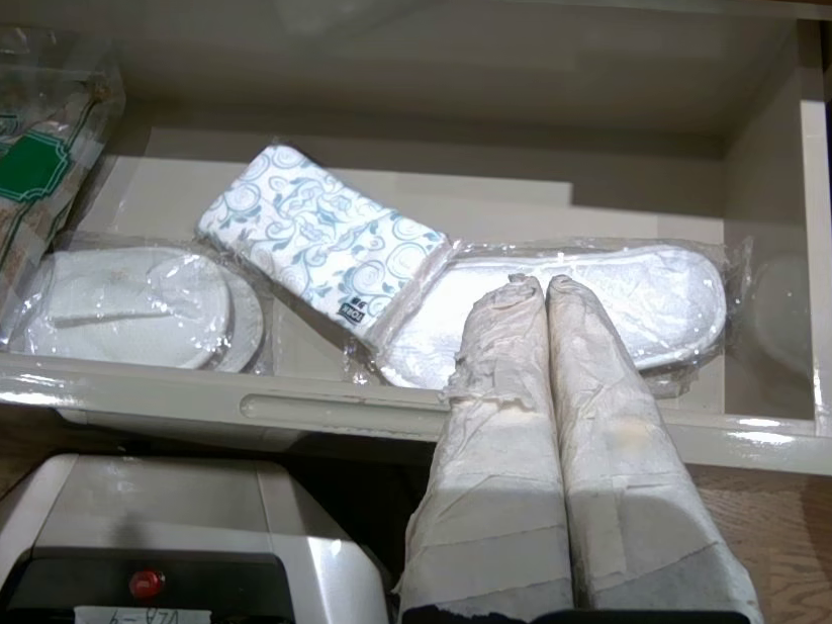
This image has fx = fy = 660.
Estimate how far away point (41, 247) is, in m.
0.51
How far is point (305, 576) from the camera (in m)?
0.61
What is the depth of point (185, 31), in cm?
48.3
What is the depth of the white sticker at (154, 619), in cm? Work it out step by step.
Real span ≈ 12.6 cm
Endpoints: (74, 617), (209, 622)
Span in pixels = √((209 - 74)² + (622 - 617)²) = 135 px
Distance from the camera = focal length × real span / span in pixels = 660 × 12.6 / 135 = 61.6 cm
